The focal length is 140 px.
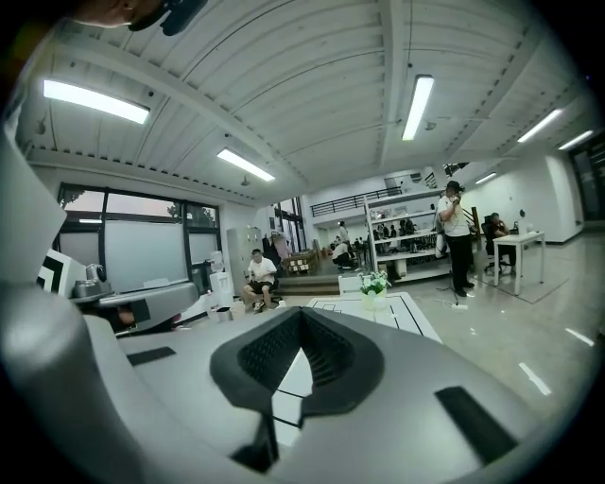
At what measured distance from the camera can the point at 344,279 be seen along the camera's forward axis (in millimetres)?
1086

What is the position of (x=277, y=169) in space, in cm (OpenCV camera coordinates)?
(-56.3, -151.6, 290.3)

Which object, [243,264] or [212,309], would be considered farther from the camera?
[243,264]

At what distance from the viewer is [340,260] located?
12.723 feet

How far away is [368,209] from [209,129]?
9.921ft

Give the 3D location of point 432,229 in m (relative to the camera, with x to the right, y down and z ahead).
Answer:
(2.657, -0.203, 2.336)

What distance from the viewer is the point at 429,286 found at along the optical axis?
6.895ft

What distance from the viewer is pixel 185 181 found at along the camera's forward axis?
235.6cm

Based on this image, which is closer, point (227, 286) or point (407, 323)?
point (407, 323)

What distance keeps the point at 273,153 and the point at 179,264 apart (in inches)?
115.78

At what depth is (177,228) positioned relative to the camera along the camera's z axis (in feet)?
8.23

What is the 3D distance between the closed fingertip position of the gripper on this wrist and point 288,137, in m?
2.51

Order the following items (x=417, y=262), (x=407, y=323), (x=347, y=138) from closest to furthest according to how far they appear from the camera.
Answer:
(x=407, y=323) → (x=347, y=138) → (x=417, y=262)

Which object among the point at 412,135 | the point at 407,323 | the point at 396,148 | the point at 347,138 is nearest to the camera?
the point at 407,323

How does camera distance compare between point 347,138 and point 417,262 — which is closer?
point 347,138

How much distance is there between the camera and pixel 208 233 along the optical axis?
10.364 feet

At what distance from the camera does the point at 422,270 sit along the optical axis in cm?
251.4

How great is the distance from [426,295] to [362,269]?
173.5 cm

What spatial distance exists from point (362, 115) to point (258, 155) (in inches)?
72.01

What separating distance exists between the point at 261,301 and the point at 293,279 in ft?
4.43

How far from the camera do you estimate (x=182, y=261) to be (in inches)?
99.45

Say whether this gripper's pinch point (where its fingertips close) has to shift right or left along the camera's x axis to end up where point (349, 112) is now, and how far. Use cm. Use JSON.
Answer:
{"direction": "right", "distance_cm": 64.7}

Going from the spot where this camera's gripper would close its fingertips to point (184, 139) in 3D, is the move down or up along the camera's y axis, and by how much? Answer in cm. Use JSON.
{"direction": "up", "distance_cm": 146.2}

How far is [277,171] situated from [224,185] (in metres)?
1.35

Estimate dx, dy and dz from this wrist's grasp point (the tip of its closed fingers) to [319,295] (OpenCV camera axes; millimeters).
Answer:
(371, 1249, 3046)

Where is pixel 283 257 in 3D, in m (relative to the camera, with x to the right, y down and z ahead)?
(-0.692, 0.635, 4.832)

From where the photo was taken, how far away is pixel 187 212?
2721mm
